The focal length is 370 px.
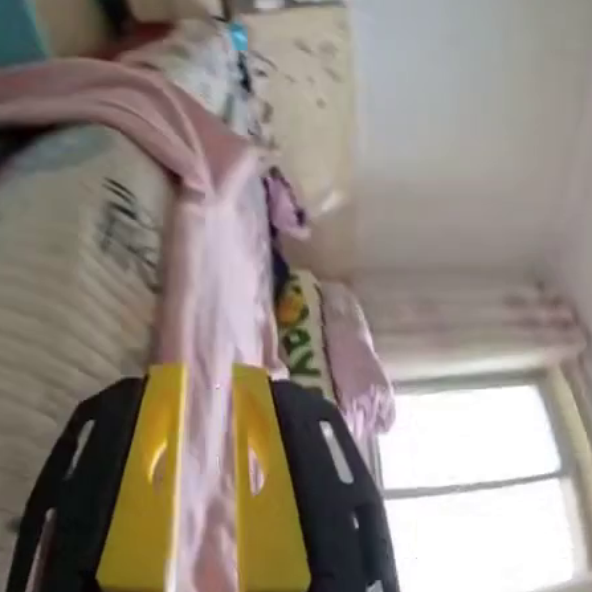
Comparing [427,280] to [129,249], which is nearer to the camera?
[129,249]

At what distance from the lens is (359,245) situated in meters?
3.01

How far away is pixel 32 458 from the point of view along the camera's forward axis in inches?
4.57

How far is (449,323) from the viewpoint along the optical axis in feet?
9.07

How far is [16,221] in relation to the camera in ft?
0.59

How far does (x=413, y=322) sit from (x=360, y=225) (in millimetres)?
822

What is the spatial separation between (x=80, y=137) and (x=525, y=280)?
381.1 cm

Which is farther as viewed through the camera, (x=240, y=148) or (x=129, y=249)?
(x=240, y=148)

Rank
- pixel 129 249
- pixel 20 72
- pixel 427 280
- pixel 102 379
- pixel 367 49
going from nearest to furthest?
pixel 102 379 < pixel 129 249 < pixel 20 72 < pixel 367 49 < pixel 427 280

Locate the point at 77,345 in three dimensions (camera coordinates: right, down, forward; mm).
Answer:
(-112, 23, 167)

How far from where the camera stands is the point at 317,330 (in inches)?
80.28

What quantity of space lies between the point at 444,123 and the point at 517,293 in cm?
154.1

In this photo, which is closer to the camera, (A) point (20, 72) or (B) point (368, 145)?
(A) point (20, 72)

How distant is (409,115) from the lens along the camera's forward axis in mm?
2345

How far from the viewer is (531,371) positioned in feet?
9.43

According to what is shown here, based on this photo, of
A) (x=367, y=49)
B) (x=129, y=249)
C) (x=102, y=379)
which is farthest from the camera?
(x=367, y=49)

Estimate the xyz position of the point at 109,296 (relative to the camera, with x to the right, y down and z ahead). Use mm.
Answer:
(-112, -3, 206)

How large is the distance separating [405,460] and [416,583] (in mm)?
841

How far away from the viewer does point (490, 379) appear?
283.9cm

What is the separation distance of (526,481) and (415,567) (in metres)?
1.07

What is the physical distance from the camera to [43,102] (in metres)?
0.31

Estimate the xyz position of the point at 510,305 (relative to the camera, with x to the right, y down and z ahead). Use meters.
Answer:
(1.798, 0.020, 2.906)

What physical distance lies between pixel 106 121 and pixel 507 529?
2932 millimetres
